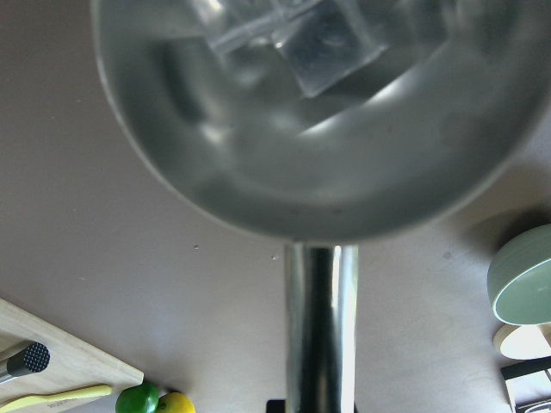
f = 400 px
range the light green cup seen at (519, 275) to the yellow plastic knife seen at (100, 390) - 52 cm.
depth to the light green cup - 36 cm.
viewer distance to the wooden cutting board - 49 cm.
